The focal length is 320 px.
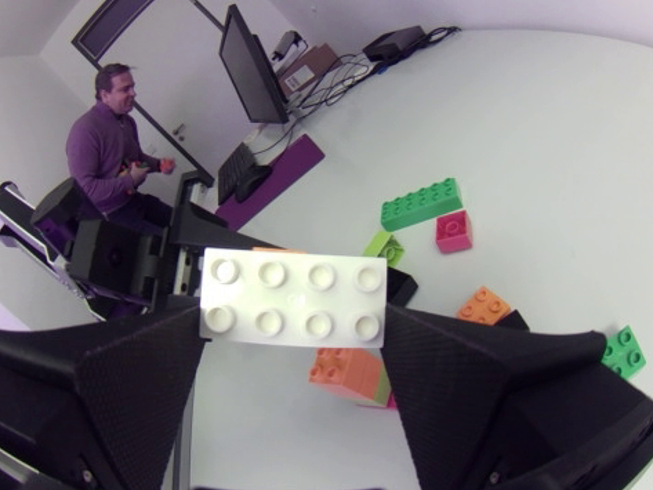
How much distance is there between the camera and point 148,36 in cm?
183.3

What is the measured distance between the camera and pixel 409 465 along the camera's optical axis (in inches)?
7.08

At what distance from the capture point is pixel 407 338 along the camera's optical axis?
3.67 inches

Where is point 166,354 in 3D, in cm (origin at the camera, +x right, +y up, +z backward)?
(-4.4, -3.1, -7.6)

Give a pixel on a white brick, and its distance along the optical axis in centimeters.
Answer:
[294, 297], 11.3 centimeters

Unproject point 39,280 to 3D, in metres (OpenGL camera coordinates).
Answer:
(-1.223, -0.178, -0.924)

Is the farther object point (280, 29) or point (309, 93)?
point (280, 29)

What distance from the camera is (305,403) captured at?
27.5 centimetres

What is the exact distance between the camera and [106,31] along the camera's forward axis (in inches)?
66.25

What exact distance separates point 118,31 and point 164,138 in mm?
1108

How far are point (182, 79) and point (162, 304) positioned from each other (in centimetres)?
259.5

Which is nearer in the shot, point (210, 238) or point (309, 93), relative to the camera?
point (210, 238)

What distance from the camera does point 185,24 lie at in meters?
1.874

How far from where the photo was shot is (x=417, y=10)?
2.472ft

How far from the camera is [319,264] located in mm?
115

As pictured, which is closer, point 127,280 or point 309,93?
point 127,280

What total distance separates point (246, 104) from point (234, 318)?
4.191 ft

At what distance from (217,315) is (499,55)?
0.634m
